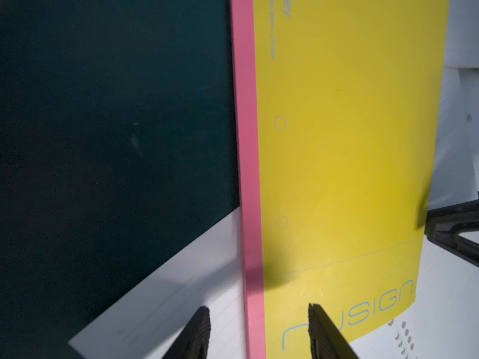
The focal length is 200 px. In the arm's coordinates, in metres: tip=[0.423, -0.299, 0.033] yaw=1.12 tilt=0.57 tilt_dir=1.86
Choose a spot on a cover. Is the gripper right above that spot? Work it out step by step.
Cover: pixel (343, 156)
Going straight down, the gripper lands at: (251, 289)
Offset right in the picture ≈ 0.055 m
Offset up in the picture ≈ 0.066 m
Picture right, in the arm's axes = (cos(yaw), sin(yaw)) = (cos(1.12), sin(1.12)) = (0.436, 0.900)
Picture up, in the arm's axes = (-sin(yaw), cos(yaw)) = (-0.900, 0.436)
Move = offset right × picture right + offset up × picture up = 0.055 × (0.436, 0.900) + 0.066 × (-0.900, 0.436) = (-0.035, 0.078) m
New position = tip + move = (0.423, -0.299) + (-0.035, 0.078) = (0.388, -0.221) m
Distance to move = √((-0.035)² + 0.078²) = 0.085 m
Lined up (within 0.02 m)? 0.085 ≥ 0.02, so no
